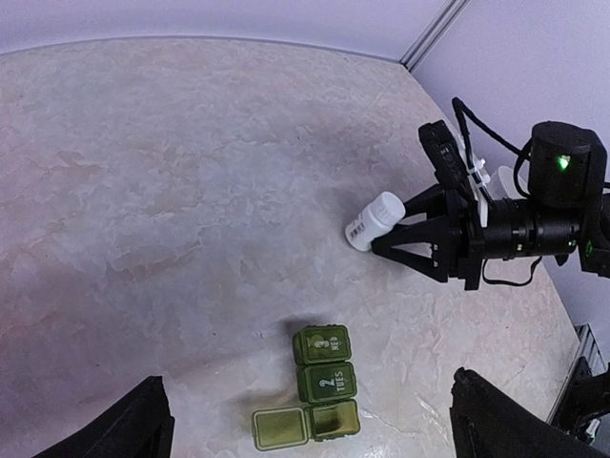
> In the camera's frame, with x right, y up, z backward, what is the (x, y, z) position of the small white bottle in mm?
(71, 16, -300)
> I need the 3D location of the lid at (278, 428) in the camera's coordinate frame (x right, y up, z backward). What is it in mm?
(-18, -134, -200)
